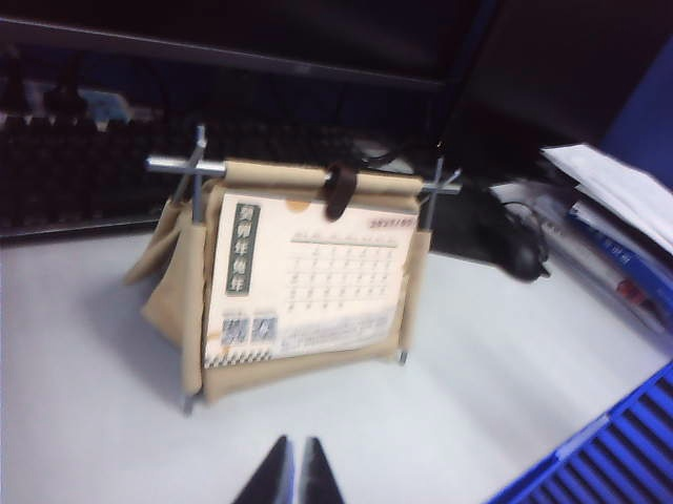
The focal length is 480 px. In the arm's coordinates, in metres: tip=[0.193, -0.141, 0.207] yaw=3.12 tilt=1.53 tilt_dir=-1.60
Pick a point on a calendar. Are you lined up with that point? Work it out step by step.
Calendar: at (305, 272)
Going straight down, the gripper lands: below the picture
Error right in the picture ≈ 0.011 m
Error up in the picture ≈ 0.217 m
Picture right, in the arm's axes = (cos(yaw), sin(yaw)) = (cos(3.12), sin(3.12)) = (-1.000, 0.022)
Picture up, in the arm's axes = (-sin(yaw), cos(yaw)) = (-0.022, -1.000)
Move = error right × picture right + error up × picture up = 0.011 × (-1.000, 0.022) + 0.217 × (-0.022, -1.000) = (-0.016, -0.217) m
Goal = tip + move = (0.193, -0.141) + (-0.016, -0.217) = (0.177, -0.358) m
Distance to move = √((-0.016)² + (-0.217)²) = 0.218 m
Lined up (within 0.02 m)? 0.218 ≥ 0.02, so no
